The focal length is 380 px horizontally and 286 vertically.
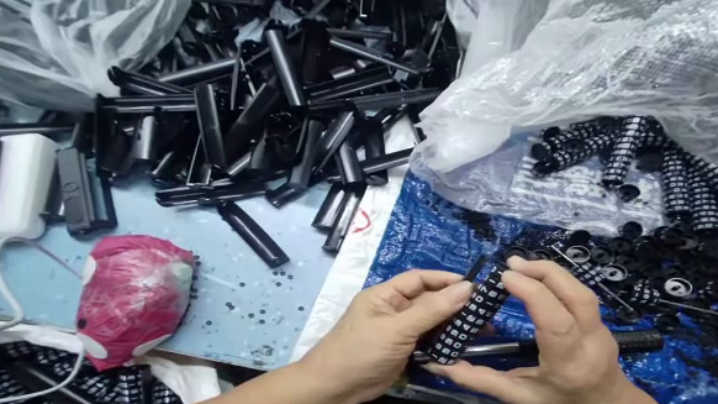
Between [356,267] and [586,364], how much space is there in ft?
0.735

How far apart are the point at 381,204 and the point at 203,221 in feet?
0.599

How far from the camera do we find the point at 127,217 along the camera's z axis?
44.6cm

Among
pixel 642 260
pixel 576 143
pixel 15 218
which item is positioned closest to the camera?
pixel 642 260

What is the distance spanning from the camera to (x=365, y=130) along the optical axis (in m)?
0.443

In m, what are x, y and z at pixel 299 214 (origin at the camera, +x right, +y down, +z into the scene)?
(-0.057, 0.021, 0.414)

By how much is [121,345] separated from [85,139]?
0.297m

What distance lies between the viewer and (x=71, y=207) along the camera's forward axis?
0.430m

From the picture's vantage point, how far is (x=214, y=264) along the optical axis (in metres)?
0.396

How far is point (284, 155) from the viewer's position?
1.316 ft

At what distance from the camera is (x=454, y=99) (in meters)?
0.208

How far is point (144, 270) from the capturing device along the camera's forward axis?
1.143 ft

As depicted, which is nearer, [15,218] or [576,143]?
[576,143]

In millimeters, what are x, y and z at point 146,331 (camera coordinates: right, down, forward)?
(-173, 144, 330)

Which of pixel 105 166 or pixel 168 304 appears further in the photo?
pixel 105 166

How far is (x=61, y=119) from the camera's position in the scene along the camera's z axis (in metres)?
0.524

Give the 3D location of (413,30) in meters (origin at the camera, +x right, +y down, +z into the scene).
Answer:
(0.066, -0.242, 0.476)

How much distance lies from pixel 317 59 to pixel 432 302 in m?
0.373

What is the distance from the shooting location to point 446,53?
45.7cm

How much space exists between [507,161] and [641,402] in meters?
0.310

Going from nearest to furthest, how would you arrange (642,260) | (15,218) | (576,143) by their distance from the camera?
(642,260) < (576,143) < (15,218)

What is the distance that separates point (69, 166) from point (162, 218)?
4.72 inches
